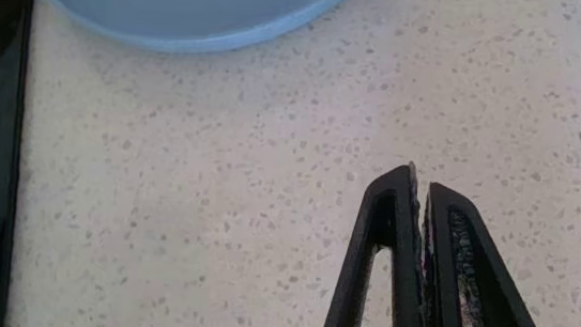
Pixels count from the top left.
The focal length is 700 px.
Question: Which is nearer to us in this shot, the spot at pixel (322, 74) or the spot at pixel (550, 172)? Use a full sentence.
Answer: Between the spot at pixel (322, 74) and the spot at pixel (550, 172), the one that comes first in depth is the spot at pixel (550, 172).

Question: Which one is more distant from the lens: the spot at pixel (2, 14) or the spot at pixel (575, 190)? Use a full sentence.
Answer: Of the spot at pixel (2, 14) and the spot at pixel (575, 190), the camera is farther from the spot at pixel (2, 14).

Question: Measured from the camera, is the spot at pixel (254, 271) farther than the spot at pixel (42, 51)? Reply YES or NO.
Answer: NO

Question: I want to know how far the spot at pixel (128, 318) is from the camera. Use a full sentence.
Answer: The camera depth at the spot at pixel (128, 318) is 29.7 cm.

